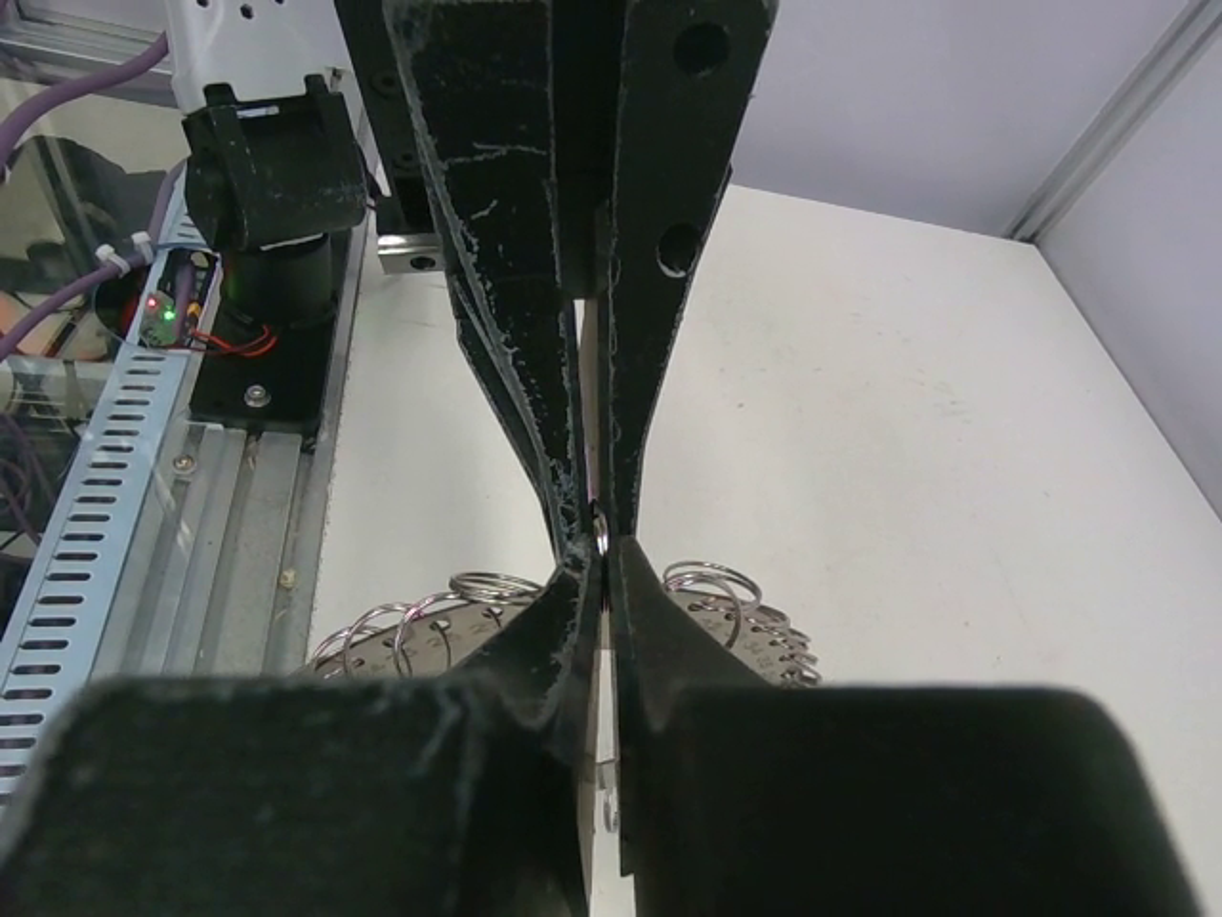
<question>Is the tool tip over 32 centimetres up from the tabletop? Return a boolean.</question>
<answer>False.</answer>
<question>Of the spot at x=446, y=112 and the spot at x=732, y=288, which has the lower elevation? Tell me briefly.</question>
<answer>Of the spot at x=446, y=112 and the spot at x=732, y=288, the spot at x=732, y=288 is lower.</answer>
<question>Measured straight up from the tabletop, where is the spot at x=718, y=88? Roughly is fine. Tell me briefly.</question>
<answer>Relative to the tabletop, the height of the spot at x=718, y=88 is 32 centimetres.</answer>
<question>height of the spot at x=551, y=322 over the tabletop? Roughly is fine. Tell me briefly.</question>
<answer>The spot at x=551, y=322 is 28 centimetres above the tabletop.</answer>
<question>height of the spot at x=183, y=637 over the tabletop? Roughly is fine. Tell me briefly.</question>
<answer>Measured up from the tabletop, the spot at x=183, y=637 is at 0 centimetres.</answer>
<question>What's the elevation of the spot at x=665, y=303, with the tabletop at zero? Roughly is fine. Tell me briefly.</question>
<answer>The spot at x=665, y=303 is 28 centimetres above the tabletop.</answer>
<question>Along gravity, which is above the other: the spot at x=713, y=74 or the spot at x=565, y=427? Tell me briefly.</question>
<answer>The one that's higher is the spot at x=713, y=74.</answer>
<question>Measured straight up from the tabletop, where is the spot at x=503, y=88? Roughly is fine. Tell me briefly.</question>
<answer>The spot at x=503, y=88 is 31 centimetres above the tabletop.</answer>
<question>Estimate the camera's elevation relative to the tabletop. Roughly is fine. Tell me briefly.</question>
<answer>The lens's height over the tabletop is 37 centimetres.</answer>
